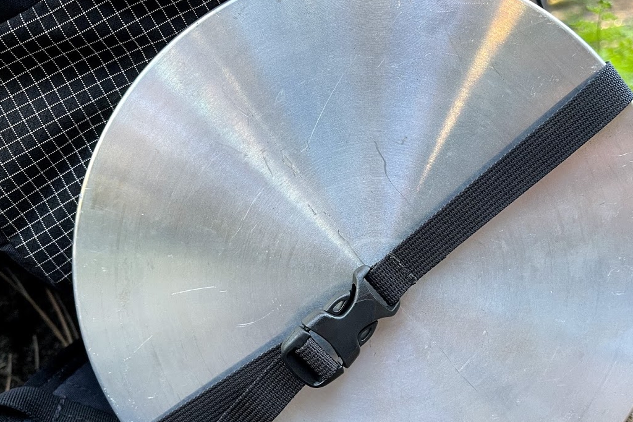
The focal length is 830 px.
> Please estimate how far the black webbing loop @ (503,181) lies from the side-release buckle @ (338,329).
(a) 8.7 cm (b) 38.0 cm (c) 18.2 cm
(a)
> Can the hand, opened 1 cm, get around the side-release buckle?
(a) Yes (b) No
(b)
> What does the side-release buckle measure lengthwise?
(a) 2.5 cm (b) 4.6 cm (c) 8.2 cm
(b)
